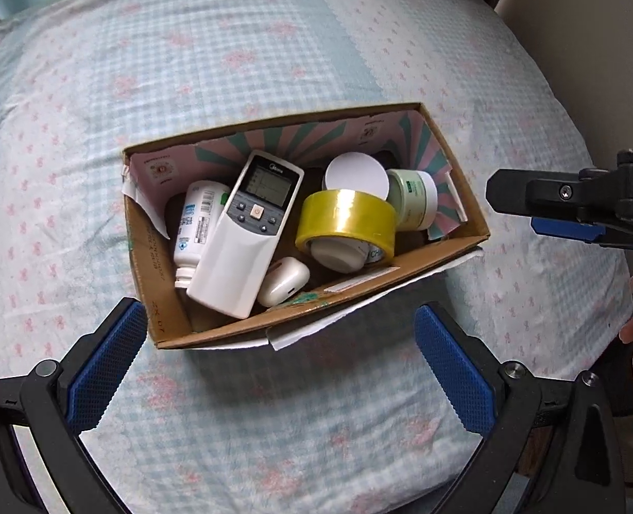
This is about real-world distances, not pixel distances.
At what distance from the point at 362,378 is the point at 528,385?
0.906 ft

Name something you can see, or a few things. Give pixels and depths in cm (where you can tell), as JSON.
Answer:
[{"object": "yellow tape roll", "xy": [345, 218], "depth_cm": 27.3}, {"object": "round white lid", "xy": [357, 172], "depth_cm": 32.2}, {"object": "light blue checked cover", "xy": [229, 77], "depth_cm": 37.6}, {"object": "green-labelled jar", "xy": [412, 198], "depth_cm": 31.6}, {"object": "white earbud case", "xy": [284, 281], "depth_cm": 30.0}, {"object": "cardboard box", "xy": [430, 251]}]

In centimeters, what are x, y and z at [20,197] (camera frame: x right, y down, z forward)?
(-38.1, -6.1, 27.2)

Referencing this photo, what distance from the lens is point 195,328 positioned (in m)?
0.297

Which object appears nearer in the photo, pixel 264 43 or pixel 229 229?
pixel 229 229

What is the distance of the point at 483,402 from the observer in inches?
2.84

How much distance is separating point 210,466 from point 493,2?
4.446 feet

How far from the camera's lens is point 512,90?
516mm

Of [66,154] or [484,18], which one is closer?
[66,154]

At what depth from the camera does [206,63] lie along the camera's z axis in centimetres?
37.3

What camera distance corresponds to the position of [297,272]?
30.6cm

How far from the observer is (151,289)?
8.77 inches

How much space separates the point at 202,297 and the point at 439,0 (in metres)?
0.833

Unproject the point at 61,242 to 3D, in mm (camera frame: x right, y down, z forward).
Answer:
(-292, -5, 279)

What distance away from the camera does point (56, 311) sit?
26.3cm

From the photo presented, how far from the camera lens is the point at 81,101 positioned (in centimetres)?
31.7

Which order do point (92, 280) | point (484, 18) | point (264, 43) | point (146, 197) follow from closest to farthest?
point (146, 197) < point (92, 280) < point (264, 43) < point (484, 18)

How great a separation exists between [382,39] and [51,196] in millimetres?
582
